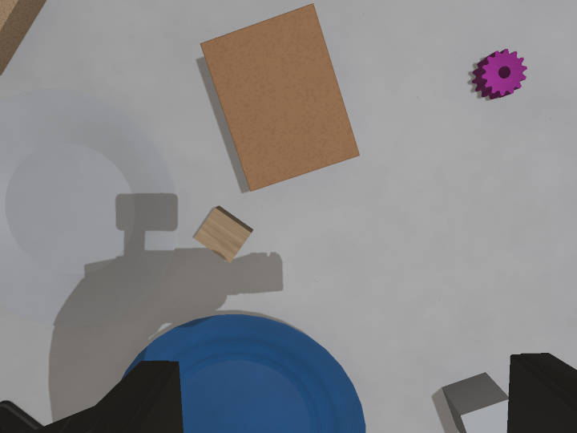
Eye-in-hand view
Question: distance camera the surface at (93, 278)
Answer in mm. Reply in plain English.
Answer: Approximately 361 millimetres.

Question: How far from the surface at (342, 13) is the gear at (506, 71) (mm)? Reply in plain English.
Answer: Somewhere around 145 millimetres.

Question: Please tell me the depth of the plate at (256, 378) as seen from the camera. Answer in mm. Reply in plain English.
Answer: Maybe 372 millimetres.

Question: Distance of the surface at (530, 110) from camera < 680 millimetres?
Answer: Yes.

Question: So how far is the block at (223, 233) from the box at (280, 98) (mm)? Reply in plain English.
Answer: Looks like 124 millimetres.

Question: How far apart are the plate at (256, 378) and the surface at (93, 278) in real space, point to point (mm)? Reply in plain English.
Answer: Close to 178 millimetres.

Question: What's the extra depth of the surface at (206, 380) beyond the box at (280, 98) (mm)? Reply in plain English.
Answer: 68 millimetres behind.

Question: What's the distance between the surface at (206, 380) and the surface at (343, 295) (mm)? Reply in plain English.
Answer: I'd say 154 millimetres.

